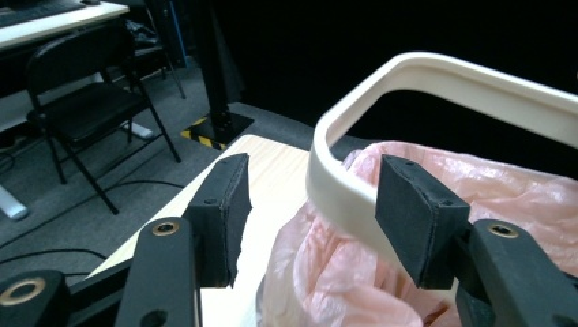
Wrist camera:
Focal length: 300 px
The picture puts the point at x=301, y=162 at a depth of 27.3 in.
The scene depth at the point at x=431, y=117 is 46.3 in.
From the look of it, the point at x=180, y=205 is 23.9 in from the camera.
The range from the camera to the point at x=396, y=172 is 3.5 in.
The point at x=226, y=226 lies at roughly 3.1 in from the camera.
